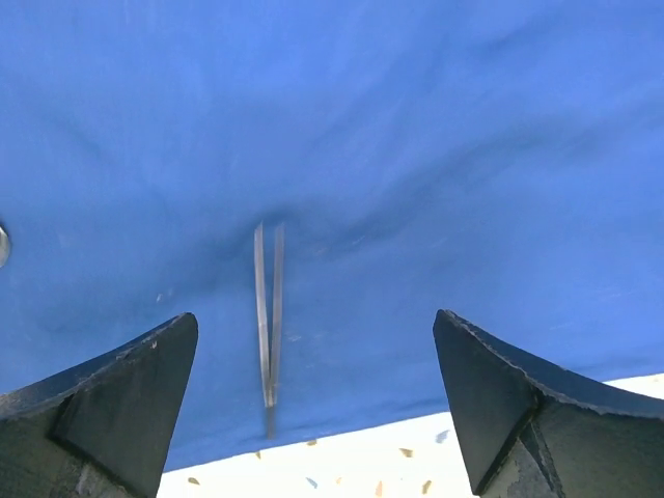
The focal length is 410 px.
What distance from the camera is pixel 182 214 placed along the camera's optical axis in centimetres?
21.7

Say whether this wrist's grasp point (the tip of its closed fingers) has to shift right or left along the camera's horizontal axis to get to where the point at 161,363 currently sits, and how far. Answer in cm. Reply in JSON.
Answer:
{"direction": "left", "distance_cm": 4.3}

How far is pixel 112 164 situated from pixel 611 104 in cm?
32.4

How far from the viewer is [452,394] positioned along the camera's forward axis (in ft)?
0.41

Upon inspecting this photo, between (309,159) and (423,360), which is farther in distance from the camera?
(423,360)

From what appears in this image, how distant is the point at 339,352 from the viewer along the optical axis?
0.840ft

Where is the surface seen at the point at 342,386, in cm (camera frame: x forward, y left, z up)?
(25.9, -0.3, -8.6)

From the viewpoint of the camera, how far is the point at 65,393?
0.08 meters

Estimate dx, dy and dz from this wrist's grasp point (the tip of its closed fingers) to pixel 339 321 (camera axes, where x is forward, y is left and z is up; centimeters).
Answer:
(10.6, -0.9, -1.9)

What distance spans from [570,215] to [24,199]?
342mm

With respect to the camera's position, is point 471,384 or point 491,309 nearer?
point 471,384

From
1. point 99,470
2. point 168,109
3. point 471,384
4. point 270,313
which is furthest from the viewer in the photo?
point 270,313

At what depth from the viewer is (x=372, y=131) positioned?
0.24 m

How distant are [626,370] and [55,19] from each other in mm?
440

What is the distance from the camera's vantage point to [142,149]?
212 millimetres

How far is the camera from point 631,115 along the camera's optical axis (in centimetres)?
28.9

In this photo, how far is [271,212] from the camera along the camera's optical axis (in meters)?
0.23

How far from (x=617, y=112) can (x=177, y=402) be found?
0.33 metres

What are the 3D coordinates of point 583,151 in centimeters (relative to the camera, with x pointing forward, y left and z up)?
(28.7, -17.6, 7.2)

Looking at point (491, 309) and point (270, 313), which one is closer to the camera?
point (270, 313)

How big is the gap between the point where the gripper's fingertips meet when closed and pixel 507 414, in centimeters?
7.6

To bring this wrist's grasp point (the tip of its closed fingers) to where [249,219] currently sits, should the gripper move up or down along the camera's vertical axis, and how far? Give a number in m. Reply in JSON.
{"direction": "up", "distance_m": 0.043}

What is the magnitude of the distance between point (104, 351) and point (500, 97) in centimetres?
27.7

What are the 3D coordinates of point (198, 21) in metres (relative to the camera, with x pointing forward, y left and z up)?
(0.213, 0.075, 0.123)

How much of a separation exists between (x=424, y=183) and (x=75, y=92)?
0.646ft

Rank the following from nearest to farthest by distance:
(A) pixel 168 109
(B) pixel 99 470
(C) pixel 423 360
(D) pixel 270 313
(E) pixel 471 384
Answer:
1. (B) pixel 99 470
2. (E) pixel 471 384
3. (A) pixel 168 109
4. (D) pixel 270 313
5. (C) pixel 423 360

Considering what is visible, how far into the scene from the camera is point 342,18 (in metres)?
0.23
